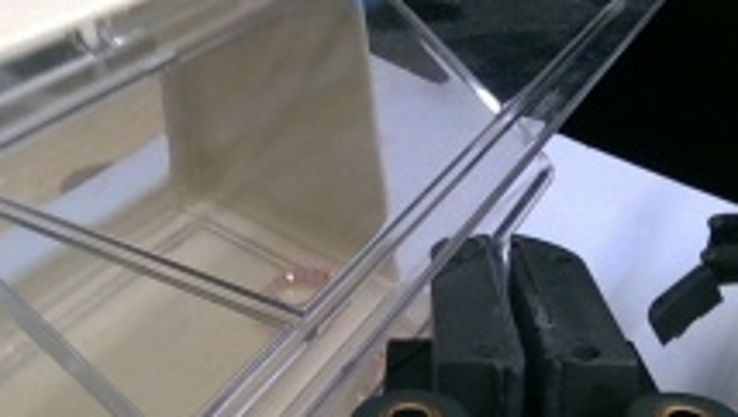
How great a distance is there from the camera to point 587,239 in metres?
0.507

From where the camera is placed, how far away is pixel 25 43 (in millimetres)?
140

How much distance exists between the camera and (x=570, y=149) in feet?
1.939

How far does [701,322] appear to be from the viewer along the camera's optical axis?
45.2 cm

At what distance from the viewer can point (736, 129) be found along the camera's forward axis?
1.305m

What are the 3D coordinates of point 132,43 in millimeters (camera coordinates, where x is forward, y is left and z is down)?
(162, 49, -34)

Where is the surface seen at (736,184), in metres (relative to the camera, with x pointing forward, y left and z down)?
(1.370, -0.698, -0.047)

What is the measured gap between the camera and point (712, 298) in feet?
1.186

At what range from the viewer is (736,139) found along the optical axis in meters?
1.316

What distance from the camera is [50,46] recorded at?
145 millimetres

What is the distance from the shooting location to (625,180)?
0.564 meters
